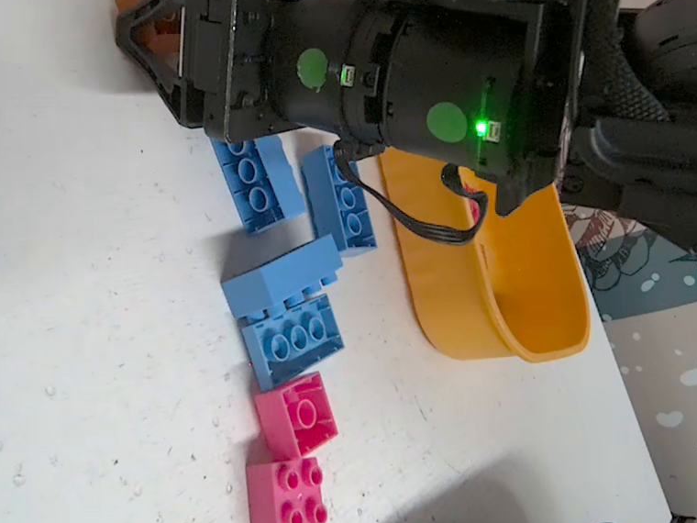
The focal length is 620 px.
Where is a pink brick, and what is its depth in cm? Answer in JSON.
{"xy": [288, 513], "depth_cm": 28.3}
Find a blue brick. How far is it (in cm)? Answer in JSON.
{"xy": [288, 340], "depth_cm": 33.2}
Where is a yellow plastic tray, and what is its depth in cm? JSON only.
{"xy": [490, 326], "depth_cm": 39.1}
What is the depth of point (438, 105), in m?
0.222
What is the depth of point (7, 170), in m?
0.265
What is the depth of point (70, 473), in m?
0.244
